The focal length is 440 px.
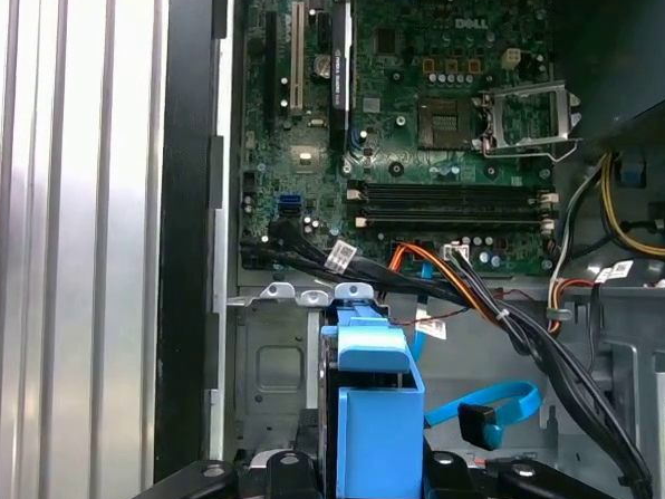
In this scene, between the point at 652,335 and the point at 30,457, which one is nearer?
the point at 652,335

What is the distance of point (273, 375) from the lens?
345 mm

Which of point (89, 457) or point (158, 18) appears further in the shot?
point (158, 18)

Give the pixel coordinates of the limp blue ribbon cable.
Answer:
(489, 411)

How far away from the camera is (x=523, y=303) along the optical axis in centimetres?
34.8

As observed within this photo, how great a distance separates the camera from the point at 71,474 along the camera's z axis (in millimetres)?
340

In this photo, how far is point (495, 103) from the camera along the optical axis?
0.347 meters

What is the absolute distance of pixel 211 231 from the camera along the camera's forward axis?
0.187 metres

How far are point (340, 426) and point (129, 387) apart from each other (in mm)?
299

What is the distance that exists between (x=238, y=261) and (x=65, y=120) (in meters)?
0.191

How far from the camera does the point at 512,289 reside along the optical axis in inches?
13.68

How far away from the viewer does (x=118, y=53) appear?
0.371 metres

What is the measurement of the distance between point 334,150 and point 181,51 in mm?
149

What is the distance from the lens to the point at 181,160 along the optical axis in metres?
0.185

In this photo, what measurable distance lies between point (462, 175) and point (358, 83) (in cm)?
11.0

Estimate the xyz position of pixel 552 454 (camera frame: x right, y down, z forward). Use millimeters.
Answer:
(176, 164, 347)

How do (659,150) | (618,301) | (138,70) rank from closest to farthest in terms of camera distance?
(618,301), (659,150), (138,70)

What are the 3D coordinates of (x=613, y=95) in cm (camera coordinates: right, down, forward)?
(18.5, -10.1, 29.2)
